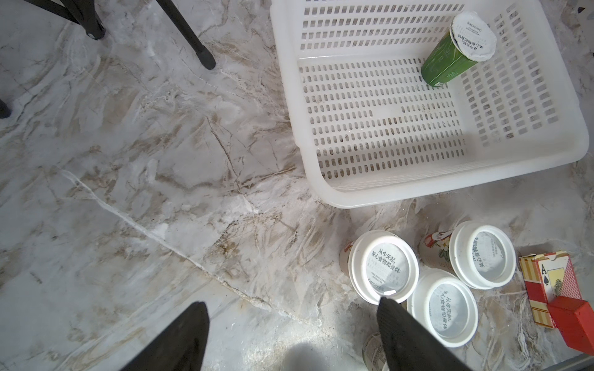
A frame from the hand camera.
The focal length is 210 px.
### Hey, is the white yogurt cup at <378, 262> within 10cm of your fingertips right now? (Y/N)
N.

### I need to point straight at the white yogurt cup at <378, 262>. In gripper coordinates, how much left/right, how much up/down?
8.7cm right, 7.0cm down.

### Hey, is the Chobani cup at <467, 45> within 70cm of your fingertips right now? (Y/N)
Y.

